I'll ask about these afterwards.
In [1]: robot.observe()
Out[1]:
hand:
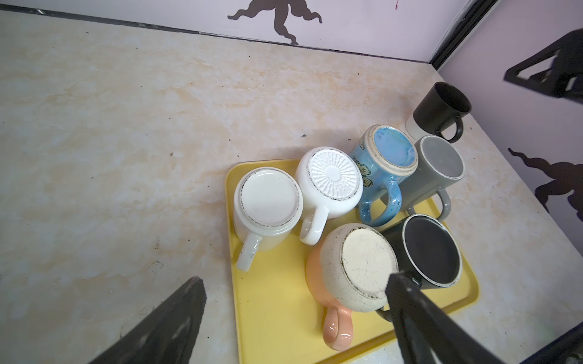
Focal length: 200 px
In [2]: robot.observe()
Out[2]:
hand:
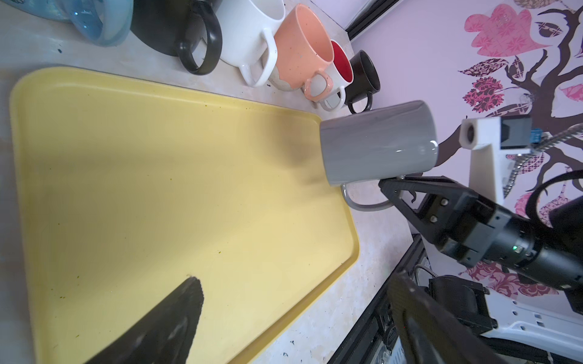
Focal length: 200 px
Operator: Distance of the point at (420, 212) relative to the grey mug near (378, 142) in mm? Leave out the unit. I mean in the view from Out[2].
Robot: 105
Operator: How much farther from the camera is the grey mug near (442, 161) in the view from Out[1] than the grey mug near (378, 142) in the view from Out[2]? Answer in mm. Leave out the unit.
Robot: 84
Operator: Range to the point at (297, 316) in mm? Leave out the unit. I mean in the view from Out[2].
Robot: 246
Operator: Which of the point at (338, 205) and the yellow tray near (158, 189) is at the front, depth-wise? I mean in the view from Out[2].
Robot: yellow tray near (158, 189)
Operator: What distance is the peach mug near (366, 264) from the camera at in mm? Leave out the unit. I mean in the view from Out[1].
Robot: 219
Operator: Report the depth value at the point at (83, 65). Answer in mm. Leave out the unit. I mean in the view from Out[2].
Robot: 176
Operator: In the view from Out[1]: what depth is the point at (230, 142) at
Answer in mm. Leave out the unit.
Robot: 361
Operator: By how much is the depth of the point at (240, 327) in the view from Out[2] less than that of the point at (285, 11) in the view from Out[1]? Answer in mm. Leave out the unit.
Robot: 323
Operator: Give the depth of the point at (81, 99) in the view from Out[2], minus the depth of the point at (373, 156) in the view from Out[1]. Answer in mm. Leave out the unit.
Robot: -104
